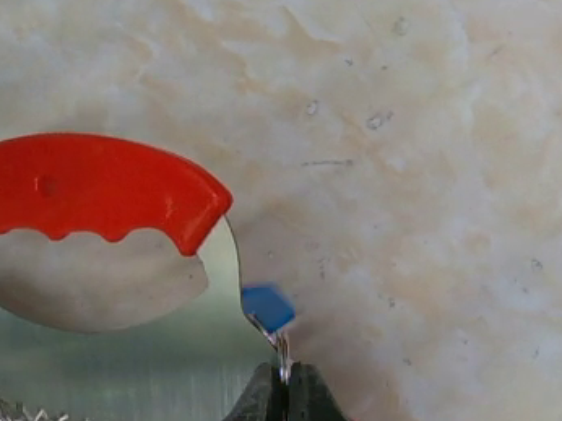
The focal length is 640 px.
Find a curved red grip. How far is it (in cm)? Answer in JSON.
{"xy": [73, 189], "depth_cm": 16.1}
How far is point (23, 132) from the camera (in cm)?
23.3
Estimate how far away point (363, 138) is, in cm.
23.6
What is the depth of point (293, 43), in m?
0.240
